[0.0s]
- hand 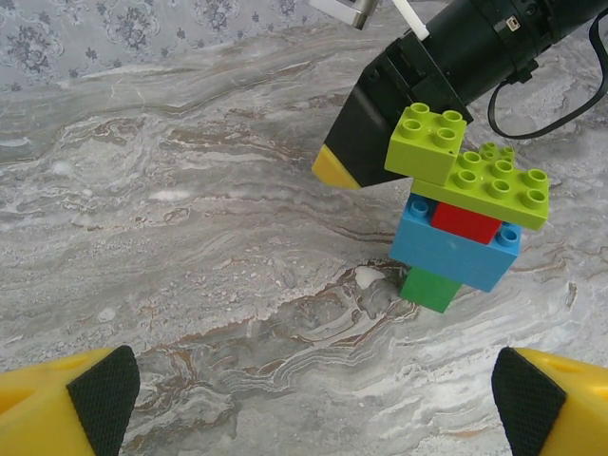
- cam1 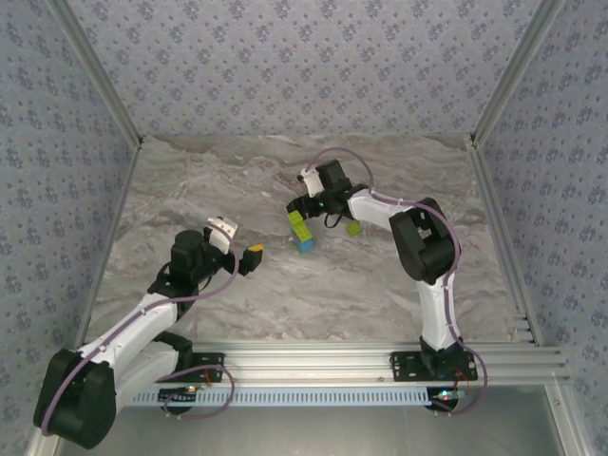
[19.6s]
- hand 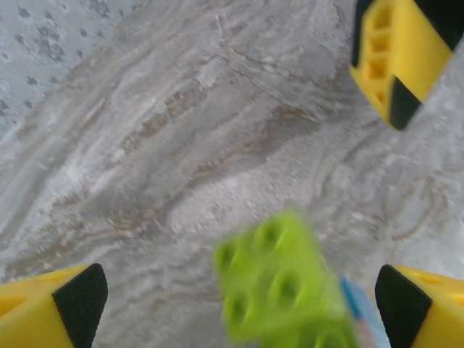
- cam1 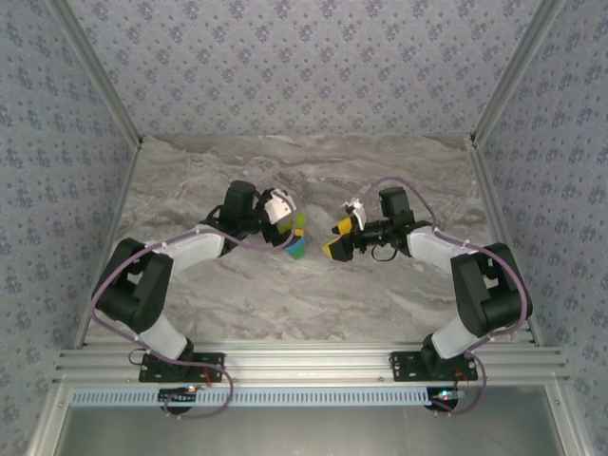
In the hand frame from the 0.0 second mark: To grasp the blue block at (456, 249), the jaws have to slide right.
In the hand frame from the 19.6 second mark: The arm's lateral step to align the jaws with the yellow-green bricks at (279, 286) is 1.2 centimetres right.
